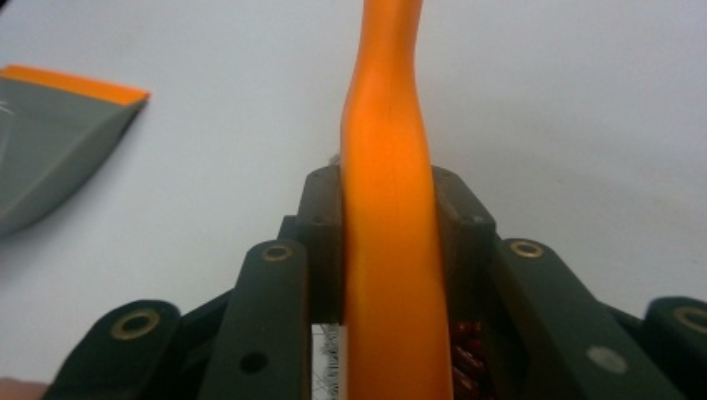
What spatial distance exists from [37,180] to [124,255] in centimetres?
7.1

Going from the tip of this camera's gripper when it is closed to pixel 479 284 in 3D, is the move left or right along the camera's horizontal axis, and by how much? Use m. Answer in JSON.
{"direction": "right", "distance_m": 0.019}

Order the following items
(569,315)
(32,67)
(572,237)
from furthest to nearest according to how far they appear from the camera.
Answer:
(32,67) > (572,237) > (569,315)

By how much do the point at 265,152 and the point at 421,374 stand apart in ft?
0.516

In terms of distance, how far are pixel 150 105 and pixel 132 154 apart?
36mm

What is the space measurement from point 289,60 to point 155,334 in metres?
0.197

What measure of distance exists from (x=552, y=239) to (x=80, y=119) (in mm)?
299

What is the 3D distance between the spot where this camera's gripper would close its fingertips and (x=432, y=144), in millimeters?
77

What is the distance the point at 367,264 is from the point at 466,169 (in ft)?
0.339

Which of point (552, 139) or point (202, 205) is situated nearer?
point (552, 139)

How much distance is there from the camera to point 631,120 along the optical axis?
0.153m

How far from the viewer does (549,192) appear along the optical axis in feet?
0.499

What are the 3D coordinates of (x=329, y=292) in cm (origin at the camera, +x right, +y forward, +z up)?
(-0.5, 7.8, -2.0)

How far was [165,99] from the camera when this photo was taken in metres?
0.242

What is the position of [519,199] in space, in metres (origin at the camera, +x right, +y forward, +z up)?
(0.071, 0.155, 0.000)

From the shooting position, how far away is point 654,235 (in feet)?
0.445

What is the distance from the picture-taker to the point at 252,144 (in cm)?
20.7

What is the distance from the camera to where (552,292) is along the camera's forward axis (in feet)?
0.197

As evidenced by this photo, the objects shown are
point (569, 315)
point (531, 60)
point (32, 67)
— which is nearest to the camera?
point (569, 315)

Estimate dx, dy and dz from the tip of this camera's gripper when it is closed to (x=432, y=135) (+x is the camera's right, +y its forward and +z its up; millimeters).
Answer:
(30, 64, 38)

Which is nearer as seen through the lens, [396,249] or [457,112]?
[396,249]

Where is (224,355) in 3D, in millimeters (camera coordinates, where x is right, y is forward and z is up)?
(-17, 48, -21)

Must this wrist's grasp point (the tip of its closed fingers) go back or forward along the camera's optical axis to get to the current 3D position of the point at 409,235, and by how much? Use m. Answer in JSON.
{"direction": "back", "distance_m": 0.032}

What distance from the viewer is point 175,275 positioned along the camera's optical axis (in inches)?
7.53

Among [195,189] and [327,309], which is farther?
[195,189]

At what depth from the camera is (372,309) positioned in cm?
7.6

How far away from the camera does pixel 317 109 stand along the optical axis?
0.663ft
